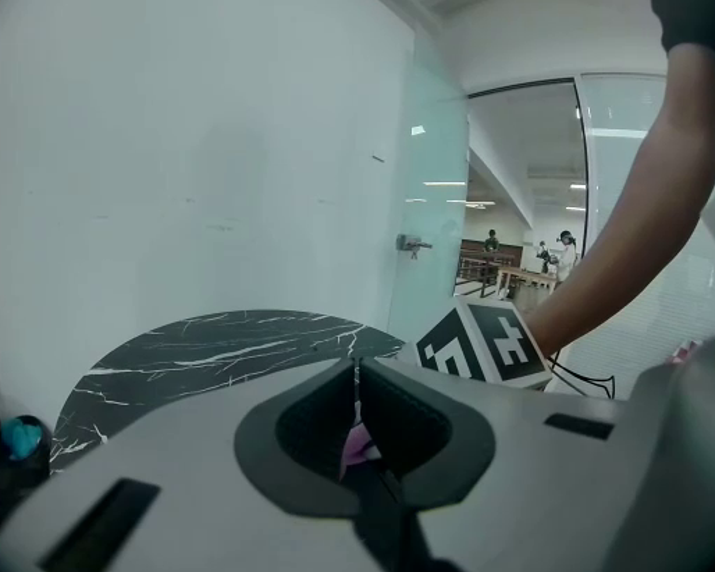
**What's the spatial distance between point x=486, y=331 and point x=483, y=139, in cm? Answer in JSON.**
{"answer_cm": 298}

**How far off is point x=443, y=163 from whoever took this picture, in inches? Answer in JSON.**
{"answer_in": 49}

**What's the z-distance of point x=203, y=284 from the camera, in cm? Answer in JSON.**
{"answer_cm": 60}

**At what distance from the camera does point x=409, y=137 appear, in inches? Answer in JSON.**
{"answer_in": 40}

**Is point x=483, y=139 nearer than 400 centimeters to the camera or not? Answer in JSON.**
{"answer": true}

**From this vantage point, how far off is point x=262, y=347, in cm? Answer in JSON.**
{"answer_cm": 51}

